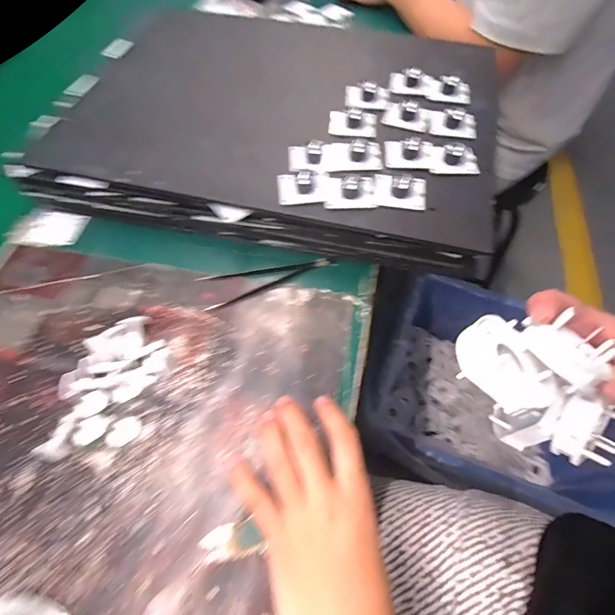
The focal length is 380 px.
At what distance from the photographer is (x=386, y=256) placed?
1.248 feet

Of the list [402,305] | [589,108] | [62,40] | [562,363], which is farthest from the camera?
[62,40]

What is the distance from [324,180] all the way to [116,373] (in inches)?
10.21

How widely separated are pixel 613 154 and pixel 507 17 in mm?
1433

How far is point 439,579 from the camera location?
1.294 feet

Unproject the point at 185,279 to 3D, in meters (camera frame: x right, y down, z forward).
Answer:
(-0.123, -0.028, 0.389)

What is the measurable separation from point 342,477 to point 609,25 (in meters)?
0.680

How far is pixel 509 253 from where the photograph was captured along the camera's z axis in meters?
1.240

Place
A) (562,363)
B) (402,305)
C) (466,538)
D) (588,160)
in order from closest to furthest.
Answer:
(562,363) → (466,538) → (402,305) → (588,160)

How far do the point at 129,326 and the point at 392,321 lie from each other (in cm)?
63.6

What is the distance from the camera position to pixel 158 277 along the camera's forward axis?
0.392m

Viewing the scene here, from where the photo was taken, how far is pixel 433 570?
397mm

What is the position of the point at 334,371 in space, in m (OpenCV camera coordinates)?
(0.023, 0.055, 0.334)

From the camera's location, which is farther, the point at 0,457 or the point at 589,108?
the point at 589,108

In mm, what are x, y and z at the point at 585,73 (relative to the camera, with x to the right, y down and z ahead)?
(418, -352, 570)

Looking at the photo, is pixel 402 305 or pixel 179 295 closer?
pixel 179 295

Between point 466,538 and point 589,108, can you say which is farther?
point 589,108

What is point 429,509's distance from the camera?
17.15 inches

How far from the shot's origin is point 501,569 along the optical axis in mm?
384

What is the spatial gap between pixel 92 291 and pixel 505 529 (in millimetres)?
500

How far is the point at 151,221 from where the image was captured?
43.0 cm

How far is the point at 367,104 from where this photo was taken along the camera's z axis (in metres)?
0.441

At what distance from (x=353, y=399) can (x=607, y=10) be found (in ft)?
1.999
